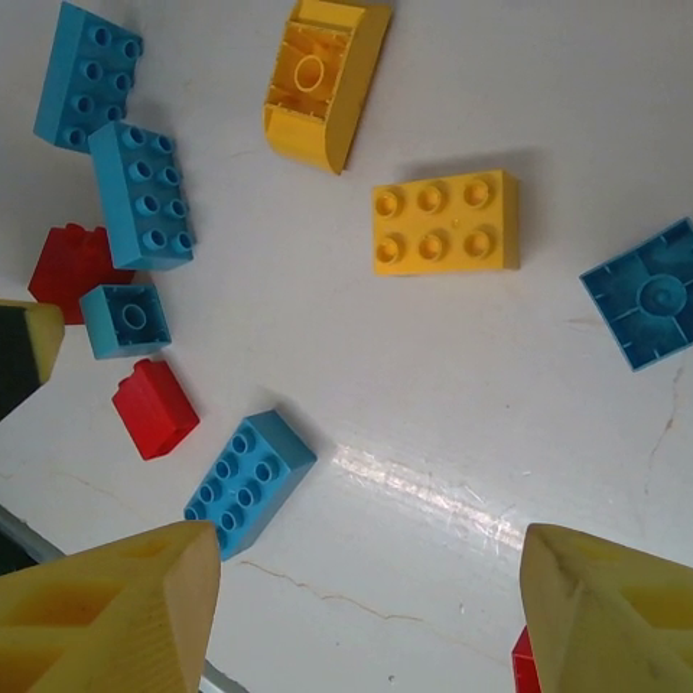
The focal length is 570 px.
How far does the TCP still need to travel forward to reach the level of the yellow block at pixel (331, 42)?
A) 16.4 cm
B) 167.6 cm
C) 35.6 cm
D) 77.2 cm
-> A
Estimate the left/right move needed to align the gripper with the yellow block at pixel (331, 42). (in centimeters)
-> 1.4 cm to the left.
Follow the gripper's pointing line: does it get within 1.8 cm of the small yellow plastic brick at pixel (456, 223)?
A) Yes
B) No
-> B
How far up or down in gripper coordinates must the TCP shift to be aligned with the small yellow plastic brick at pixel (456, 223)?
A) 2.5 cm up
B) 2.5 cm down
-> A
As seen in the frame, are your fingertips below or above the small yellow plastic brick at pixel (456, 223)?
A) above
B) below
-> B
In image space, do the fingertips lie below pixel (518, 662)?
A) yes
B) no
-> B
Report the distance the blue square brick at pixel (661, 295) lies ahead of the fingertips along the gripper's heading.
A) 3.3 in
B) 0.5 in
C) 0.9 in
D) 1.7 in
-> A
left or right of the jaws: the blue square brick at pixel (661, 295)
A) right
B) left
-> A
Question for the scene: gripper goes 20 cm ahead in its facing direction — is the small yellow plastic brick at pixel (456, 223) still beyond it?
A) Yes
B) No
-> B
